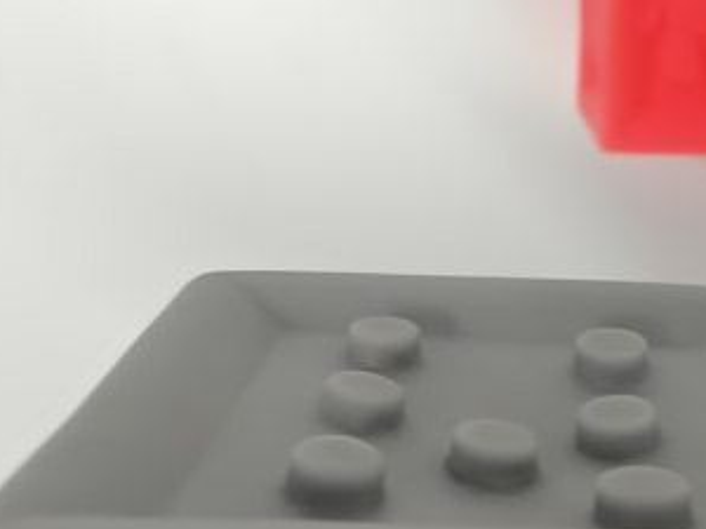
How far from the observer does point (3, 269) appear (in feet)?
0.87

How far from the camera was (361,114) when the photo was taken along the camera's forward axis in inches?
9.70

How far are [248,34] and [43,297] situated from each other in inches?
2.84

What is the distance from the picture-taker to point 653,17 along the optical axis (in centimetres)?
18.5

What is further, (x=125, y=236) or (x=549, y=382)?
(x=125, y=236)

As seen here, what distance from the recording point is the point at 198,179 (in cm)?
25.4

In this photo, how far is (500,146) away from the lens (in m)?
0.24

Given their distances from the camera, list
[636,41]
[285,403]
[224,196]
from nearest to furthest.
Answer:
[285,403] → [636,41] → [224,196]

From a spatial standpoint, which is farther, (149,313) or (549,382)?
(149,313)

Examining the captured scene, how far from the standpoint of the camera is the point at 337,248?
25.3cm

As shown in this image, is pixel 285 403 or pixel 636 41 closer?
pixel 285 403

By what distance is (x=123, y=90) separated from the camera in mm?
251

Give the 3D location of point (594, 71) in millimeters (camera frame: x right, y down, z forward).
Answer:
(42, -33, 205)

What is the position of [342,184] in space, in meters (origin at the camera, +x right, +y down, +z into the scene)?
(-0.002, -0.017, 0.250)

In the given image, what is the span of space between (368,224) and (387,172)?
1.2 centimetres

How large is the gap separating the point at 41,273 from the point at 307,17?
0.08 meters

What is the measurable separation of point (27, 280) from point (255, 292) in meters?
0.17

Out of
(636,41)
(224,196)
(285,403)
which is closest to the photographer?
(285,403)

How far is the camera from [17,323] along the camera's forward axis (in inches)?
10.49

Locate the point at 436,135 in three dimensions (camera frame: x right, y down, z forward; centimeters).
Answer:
(1.7, -2.7, 24.5)

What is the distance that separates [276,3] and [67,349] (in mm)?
87

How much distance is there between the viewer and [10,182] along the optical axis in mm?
259

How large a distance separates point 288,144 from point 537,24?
5.6 cm
